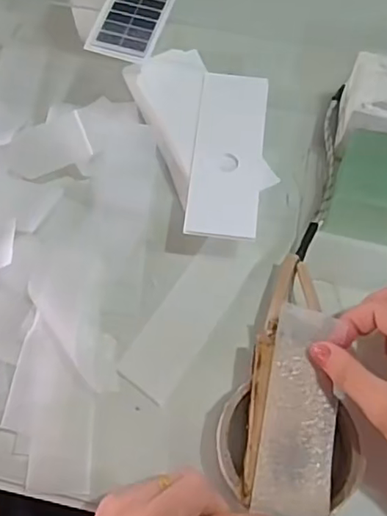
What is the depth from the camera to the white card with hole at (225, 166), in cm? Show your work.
Edges: (237, 75), (217, 236)
Real span across the line of sight ≈ 12.5 cm
Span in pixels = √((237 - 217)² + (236 - 75)²) = 162 px
Focal length ≈ 570 px
Distance from the camera = focal length × real span / span in pixels = 570 × 12.5 / 162 = 44.0 cm
